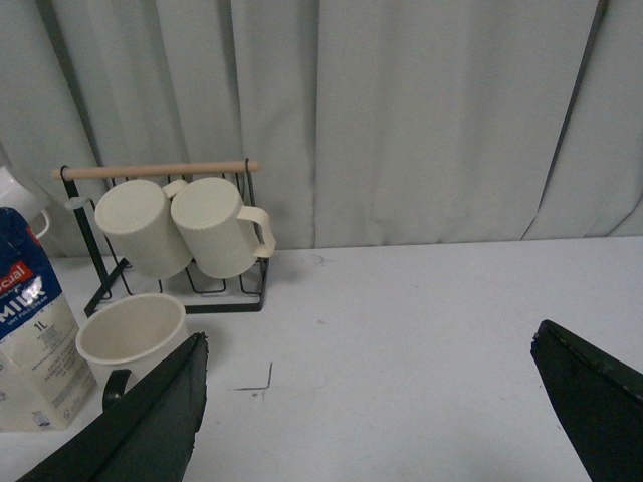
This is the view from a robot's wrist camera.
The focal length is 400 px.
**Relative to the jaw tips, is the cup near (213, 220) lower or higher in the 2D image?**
higher

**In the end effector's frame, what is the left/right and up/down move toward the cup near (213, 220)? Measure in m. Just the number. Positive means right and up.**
-0.120, -0.113

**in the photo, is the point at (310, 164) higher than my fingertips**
yes

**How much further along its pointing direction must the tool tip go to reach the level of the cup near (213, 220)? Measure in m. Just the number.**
0.292

